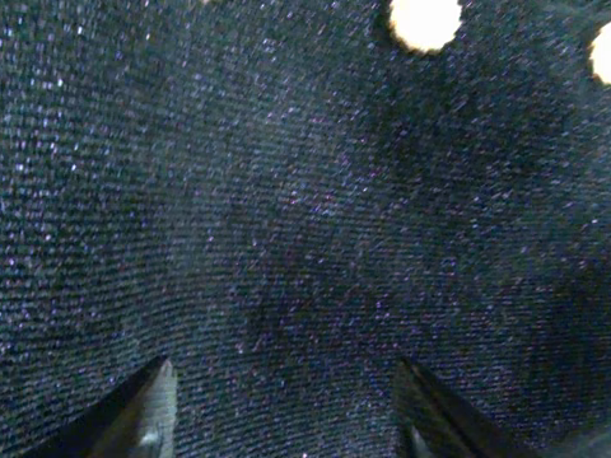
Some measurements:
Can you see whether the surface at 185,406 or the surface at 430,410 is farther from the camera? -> surface at 185,406
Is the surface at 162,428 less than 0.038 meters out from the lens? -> No
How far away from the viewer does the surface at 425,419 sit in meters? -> 0.075
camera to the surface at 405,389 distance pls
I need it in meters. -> 0.087
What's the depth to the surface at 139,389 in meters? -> 0.073
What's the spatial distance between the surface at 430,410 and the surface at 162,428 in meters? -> 0.053
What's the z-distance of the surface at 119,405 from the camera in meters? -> 0.067
